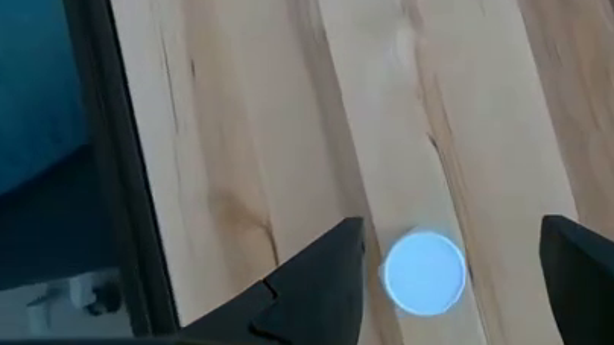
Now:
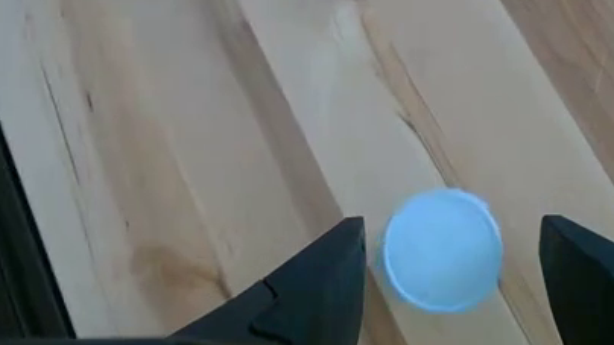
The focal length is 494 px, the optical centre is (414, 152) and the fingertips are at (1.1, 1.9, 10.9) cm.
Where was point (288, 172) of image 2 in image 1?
[333, 161]
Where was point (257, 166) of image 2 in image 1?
[311, 151]
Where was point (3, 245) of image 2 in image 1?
[119, 167]
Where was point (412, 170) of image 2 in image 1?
[428, 183]
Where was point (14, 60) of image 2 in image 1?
[141, 23]
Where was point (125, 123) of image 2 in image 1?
[217, 93]
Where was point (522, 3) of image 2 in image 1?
[550, 62]
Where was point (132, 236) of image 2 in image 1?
[210, 180]
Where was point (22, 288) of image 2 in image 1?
[129, 200]
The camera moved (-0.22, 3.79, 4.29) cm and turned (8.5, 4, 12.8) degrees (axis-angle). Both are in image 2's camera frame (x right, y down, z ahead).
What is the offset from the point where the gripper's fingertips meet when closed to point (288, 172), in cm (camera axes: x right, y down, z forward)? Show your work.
Same point in image 1: (333, 161)
Lens distortion: small
With the camera's turn undone = (333, 161) rotated by (-8.5, -4, -12.8) degrees = (308, 257)
Parallax in y = 257 − 172 = 85 px
Pixels from centre = 257 − 152 = 105 px
Depth = (focal length × move down − pixels from centre × move ahead) / parallax = (494 × 3.79 − 105 × 4.29) / 85 = (1872.26 − 450.45) / 85 = 1421.81 / 85 = 16.7 cm
Right of the camera = (x − centre x) × depth / focal length = (288 − 414) × 16.7 / 494 = -4.3 cm
Down from the camera = (y − centre y) × depth / focal length = (172 − 152) × 16.7 / 494 = 0.7 cm
From the fingertips = (right, down, depth) − fingertips = (-4.3, 0.7, 16.7) − (1.1, 1.9, 10.9) = (-5.4, -1.2, 5.8) cm
Between the fingers? no
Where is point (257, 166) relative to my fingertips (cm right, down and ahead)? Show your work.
Same point in image 1: (311, 151)
Lens distortion: small
With the camera's turn undone = (311, 151) rotated by (-8.5, -4, -12.8) degrees = (284, 253)
Parallax in y = 253 − 166 = 87 px
Pixels from centre = 253 − 152 = 101 px
Depth = (focal length × move down − pixels from centre × move ahead) / parallax = (494 × 3.79 − 101 × 4.29) / 87 = (1872.26 − 433.29) / 87 = 1438.97 / 87 = 16.5 cm
Right of the camera = (x − centre x) × depth / focal length = (257 − 414) × 16.5 / 494 = -5.2 cm
Down from the camera = (y − centre y) × depth / focal length = (166 − 152) × 16.5 / 494 = 0.5 cm
From the fingertips = (right, down, depth) − fingertips = (-5.2, 0.5, 16.5) − (1.1, 1.9, 10.9) = (-6.3, -1.4, 5.6) cm
Between the fingers? no
